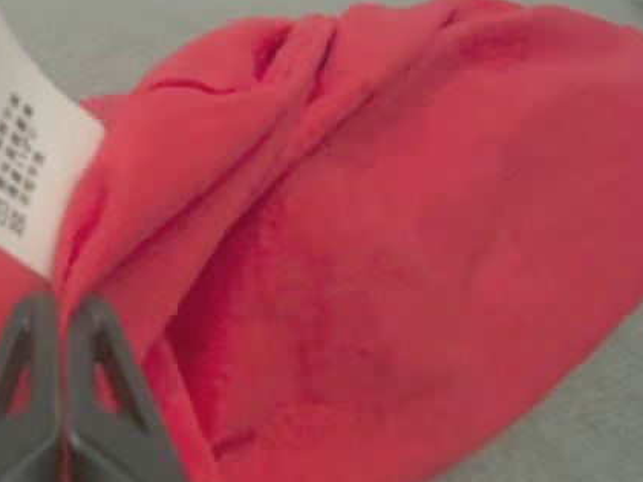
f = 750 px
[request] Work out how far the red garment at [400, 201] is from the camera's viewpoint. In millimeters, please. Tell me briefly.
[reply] About 193 mm from the camera.
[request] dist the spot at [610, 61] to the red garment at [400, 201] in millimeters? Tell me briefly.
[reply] My estimate is 120 mm.
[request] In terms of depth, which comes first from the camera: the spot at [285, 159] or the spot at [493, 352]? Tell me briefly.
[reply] The closer one is the spot at [285, 159].
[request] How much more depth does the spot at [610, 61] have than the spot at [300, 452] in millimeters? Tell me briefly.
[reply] By about 100 mm.
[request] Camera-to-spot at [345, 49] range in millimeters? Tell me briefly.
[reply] The spot at [345, 49] sits about 190 mm away.
